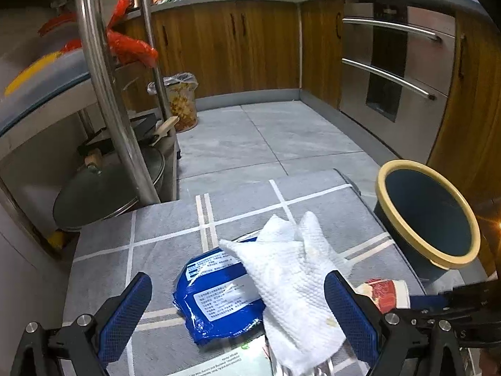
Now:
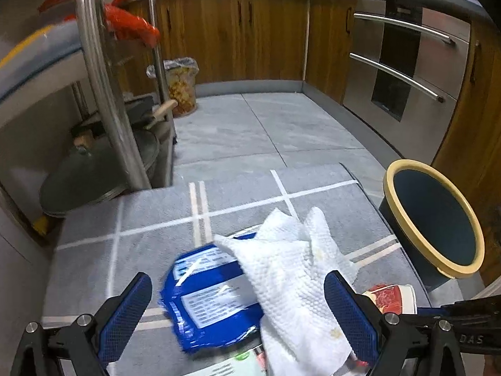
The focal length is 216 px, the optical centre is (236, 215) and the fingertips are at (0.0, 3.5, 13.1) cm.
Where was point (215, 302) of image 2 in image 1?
[223, 299]
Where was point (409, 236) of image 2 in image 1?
[402, 232]
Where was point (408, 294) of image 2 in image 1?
[402, 287]
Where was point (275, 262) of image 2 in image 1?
[272, 261]
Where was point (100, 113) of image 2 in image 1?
[109, 132]
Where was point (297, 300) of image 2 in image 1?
[294, 293]
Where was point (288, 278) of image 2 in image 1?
[284, 273]
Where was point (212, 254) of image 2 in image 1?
[218, 257]
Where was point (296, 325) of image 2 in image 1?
[293, 314]
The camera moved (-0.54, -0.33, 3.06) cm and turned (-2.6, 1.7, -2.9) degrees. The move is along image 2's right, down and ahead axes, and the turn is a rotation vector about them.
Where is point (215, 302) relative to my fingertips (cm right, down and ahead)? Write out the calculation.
Match in image 1: (223, 299)
Lens distortion: small
Corrected for the turn = (223, 299) rotated by (2.6, -1.7, 2.9) degrees = (213, 287)
Disparity in y = 287 - 302 = -15 px
Pixels from centre = 287 - 215 = 72 px
Depth = (focal length * move down - pixels from centre * move ahead) / disparity = (216 * (-0.33) - 72 * 3.06) / (-15) = (-71.28 - 220.32) / (-15) = -291.6 / (-15) = 19.4 cm
Right of the camera ≈ -2.0 cm
Down from the camera ≈ 8.4 cm
From the fingertips = (right, down, depth) - fingertips = (-2.0, 8.4, 19.4) - (0.0, 3.5, 13.1) = (-2.0, 4.9, 6.3) cm
Between the fingers? no
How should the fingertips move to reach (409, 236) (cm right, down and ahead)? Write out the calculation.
Match in image 1: (402, 232)
Lens distortion: too large to triangulate
Depth by eye ≈ 22.2 cm
Right of the camera ≈ 23.5 cm
Down from the camera ≈ 2.8 cm
From the fingertips = (right, down, depth) - fingertips = (23.5, 2.8, 22.2) - (0.0, 3.5, 13.1) = (23.5, -0.7, 9.1) cm
Between the fingers? no
